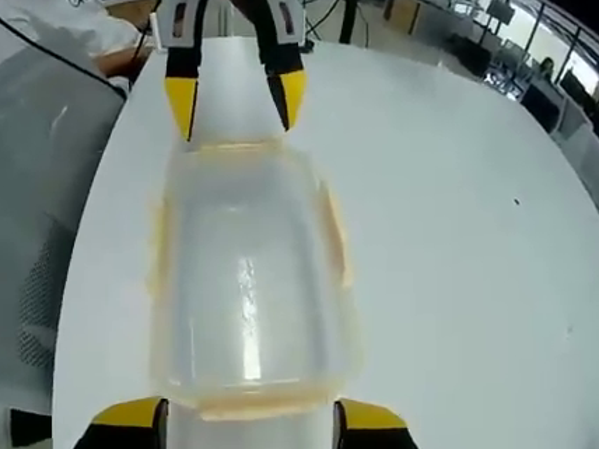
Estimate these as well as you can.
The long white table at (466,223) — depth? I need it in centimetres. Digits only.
32.6
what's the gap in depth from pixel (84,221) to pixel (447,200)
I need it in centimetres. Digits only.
10.7
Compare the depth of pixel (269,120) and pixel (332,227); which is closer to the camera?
pixel (332,227)
